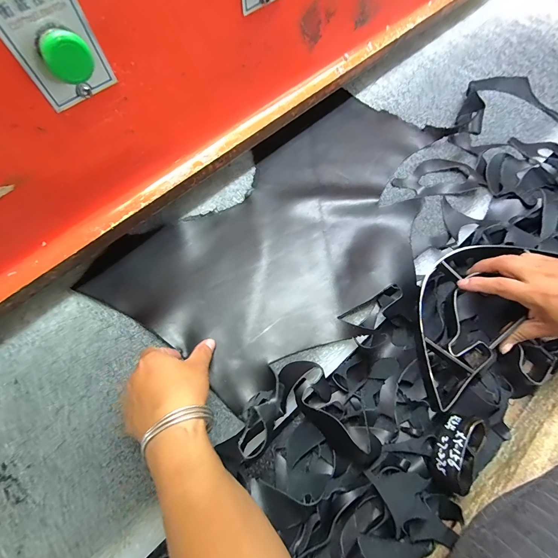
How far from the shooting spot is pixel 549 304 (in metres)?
0.320

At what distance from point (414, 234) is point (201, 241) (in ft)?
1.024

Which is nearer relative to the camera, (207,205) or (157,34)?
(157,34)

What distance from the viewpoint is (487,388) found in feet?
1.211

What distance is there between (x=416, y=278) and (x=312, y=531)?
32.0cm

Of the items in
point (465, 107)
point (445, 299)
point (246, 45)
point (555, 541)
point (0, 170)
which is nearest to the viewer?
point (555, 541)

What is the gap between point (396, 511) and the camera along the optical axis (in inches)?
12.00

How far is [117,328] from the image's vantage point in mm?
382

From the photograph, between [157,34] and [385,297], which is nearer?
[157,34]

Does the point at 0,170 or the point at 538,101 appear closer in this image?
the point at 0,170

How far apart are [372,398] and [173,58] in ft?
1.432

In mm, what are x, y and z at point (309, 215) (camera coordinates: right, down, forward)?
(46, -95, 447)

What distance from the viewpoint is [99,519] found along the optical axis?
1.005 feet

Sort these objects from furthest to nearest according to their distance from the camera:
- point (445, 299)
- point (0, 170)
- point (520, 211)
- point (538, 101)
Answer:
1. point (538, 101)
2. point (520, 211)
3. point (445, 299)
4. point (0, 170)

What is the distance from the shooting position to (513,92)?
55.4 cm

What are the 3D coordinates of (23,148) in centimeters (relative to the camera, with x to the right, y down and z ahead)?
(-22.4, -11.5, 26.1)

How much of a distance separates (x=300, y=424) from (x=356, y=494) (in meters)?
0.093

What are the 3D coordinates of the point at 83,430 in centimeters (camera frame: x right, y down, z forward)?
(-22.1, 17.1, 33.6)

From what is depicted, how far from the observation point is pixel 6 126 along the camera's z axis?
246 mm

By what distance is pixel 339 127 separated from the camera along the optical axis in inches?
19.82

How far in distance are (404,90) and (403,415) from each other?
55.8 centimetres

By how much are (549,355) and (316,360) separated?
0.937ft

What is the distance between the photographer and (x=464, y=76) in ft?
1.878
